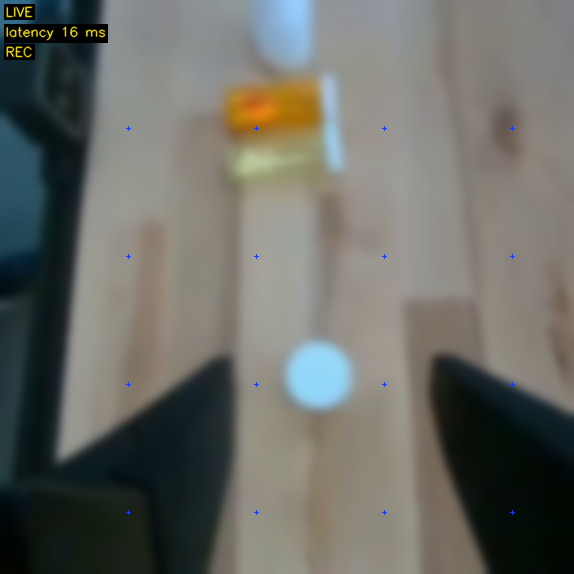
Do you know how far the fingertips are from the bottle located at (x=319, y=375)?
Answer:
About 4.0 in
